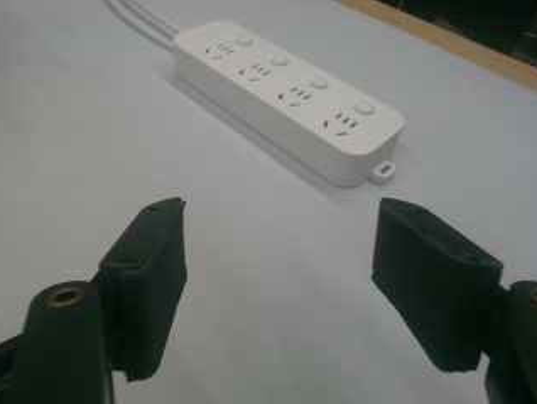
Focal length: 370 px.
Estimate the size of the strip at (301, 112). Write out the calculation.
Real span ≈ 20.0 cm
Edges: (172, 42), (390, 161)
Apparent span = √((390 - 172)² + (161 - 42)²) = 248 px
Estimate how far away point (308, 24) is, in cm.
40.9
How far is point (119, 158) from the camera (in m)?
0.261
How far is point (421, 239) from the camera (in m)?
0.081
